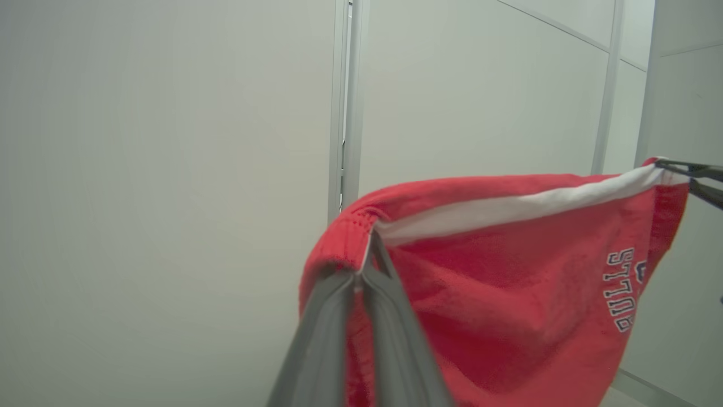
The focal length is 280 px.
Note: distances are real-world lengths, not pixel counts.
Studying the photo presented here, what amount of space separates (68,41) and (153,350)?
20.29 inches

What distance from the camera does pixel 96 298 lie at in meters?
0.442

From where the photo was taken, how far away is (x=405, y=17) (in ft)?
2.013

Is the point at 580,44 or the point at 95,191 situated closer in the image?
the point at 95,191

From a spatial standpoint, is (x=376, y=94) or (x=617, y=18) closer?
(x=376, y=94)

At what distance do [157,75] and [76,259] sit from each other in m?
0.316

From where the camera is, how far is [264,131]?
0.522 metres

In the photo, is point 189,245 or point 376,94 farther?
point 376,94

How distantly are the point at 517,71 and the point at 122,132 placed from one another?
915 mm

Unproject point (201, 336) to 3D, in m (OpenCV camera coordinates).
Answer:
(-0.299, 0.265, 0.525)

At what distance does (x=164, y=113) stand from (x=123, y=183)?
0.422ft

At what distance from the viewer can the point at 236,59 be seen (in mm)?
485

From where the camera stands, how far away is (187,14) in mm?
441

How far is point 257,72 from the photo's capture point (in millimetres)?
502

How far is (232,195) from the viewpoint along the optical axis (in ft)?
1.686

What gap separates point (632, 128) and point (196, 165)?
57.38 inches

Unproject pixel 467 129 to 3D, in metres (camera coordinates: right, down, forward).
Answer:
(0.280, -0.174, 0.729)

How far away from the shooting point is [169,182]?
1.531ft

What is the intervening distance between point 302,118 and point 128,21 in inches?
11.83

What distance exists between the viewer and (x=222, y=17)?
465mm

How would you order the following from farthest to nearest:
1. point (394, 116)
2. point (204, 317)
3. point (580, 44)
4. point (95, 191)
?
point (580, 44), point (394, 116), point (204, 317), point (95, 191)

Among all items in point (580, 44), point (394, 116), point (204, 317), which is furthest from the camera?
point (580, 44)

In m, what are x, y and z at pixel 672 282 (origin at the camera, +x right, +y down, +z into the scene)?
(0.960, 0.264, 0.810)
